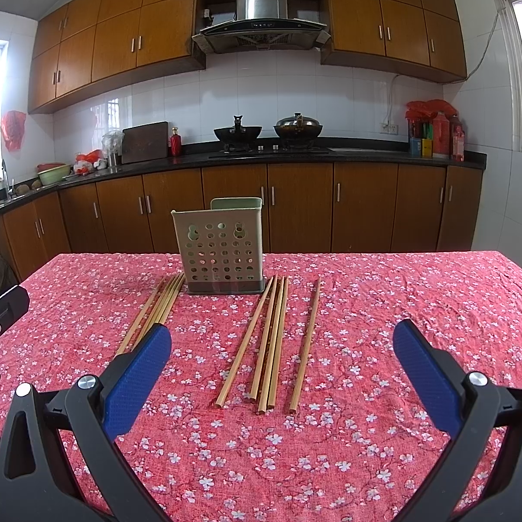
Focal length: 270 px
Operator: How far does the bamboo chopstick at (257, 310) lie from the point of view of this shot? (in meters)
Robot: 0.373 m
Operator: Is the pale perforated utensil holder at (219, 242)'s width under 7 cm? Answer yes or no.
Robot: no
